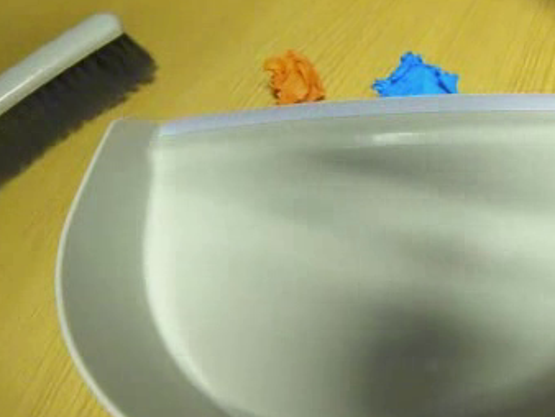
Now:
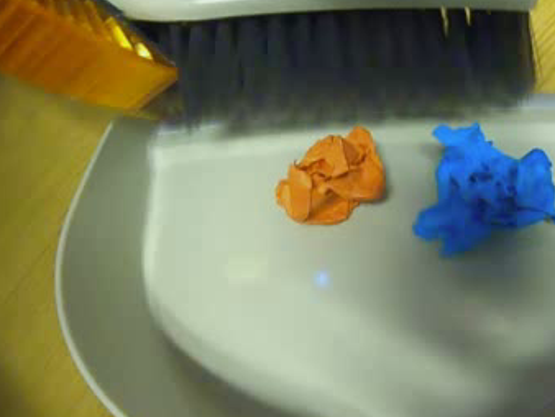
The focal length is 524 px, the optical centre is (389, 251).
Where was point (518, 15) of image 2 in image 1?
moved
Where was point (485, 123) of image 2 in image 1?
moved
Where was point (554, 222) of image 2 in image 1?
moved
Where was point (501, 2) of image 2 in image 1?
moved
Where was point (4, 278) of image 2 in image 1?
[44, 397]
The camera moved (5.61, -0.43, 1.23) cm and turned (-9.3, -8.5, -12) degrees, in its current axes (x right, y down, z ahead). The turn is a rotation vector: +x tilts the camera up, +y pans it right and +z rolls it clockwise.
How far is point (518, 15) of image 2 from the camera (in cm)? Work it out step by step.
In image 1: it moved, so can't triangulate
Estimated depth ≈ 17.0 cm
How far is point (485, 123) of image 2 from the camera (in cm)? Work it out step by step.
In image 1: it moved, so can't triangulate
Estimated depth ≈ 19.8 cm
